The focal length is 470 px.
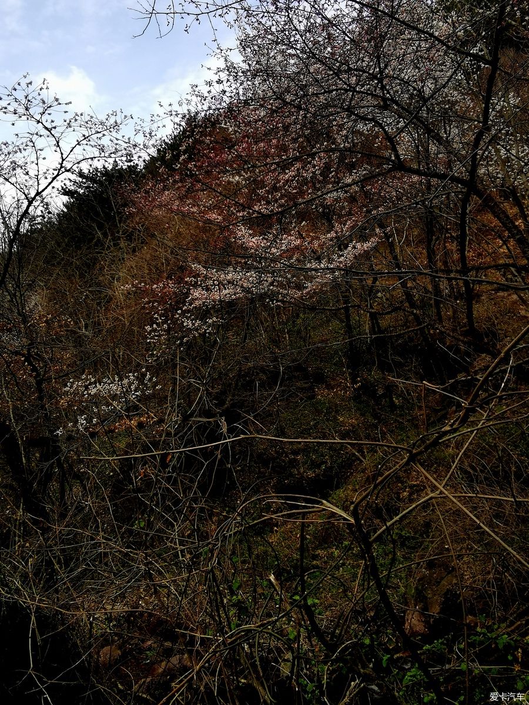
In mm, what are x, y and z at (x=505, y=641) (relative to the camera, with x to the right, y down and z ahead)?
(1637, 1965, 3184)

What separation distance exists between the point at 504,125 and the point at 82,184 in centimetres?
1366

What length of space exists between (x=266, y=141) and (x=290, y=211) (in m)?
1.63

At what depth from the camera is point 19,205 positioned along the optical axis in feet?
23.9

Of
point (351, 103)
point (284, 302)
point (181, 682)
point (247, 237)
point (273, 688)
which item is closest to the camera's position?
point (181, 682)

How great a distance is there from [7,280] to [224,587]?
8503 millimetres

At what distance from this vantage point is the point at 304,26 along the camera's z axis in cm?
539

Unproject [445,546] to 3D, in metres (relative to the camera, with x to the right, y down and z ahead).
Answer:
(2.04, 2.19, 5.27)

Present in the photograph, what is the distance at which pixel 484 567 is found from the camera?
4.48 m

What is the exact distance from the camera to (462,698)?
2.53 m

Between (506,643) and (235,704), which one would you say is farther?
(506,643)

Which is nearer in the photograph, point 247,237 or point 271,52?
point 271,52

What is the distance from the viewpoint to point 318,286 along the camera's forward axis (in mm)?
8102

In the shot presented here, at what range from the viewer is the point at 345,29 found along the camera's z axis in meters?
5.29

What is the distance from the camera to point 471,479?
5.25 metres

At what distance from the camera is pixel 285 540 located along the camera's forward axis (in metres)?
6.83

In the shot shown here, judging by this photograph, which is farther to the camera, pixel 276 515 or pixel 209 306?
pixel 209 306

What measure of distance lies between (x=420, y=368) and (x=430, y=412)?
0.86m

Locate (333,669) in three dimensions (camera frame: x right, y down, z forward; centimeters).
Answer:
(40, 183, 270)

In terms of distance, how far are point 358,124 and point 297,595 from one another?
5889 millimetres

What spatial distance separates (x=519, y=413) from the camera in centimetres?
599

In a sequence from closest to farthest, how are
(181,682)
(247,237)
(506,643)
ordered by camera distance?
(181,682) < (506,643) < (247,237)

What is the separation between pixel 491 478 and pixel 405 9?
556 centimetres
